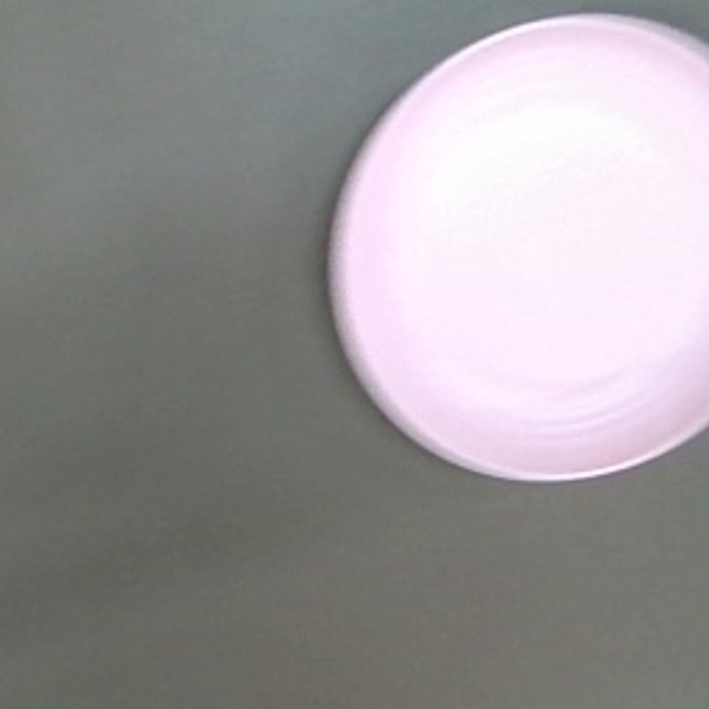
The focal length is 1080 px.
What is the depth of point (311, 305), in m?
0.49
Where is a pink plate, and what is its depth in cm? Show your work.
Position in the image: (568, 249)
Endpoints: (569, 18), (569, 475)
Span in the image = 475 − 18 = 457 px
True span ≈ 19.7 cm
Distance = focal length × true span ÷ span in the image = 1080 × 19.7 ÷ 457 = 46.6 cm
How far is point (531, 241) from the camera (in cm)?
47.5
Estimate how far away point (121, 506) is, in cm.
51.8
